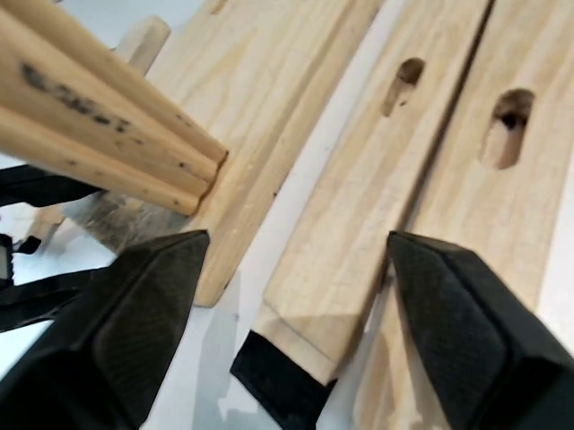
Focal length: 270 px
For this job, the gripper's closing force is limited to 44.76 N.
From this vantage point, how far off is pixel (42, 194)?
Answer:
approx. 16.6 cm
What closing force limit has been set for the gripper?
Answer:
The gripper's closing force is limited to 44.76 N.
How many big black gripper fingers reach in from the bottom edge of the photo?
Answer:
Two fingers.
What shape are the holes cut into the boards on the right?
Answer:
They are elongated slots with rounded ends.
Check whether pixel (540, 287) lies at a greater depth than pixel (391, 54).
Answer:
no
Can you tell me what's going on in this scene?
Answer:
Several pale wooden pieces lie on a white surface, seen from just above a dark gripper. Some have openings cut into them, and a wooden post with dark markings stands at an angle on the left.
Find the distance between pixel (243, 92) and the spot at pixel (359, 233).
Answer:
approx. 11.4 cm
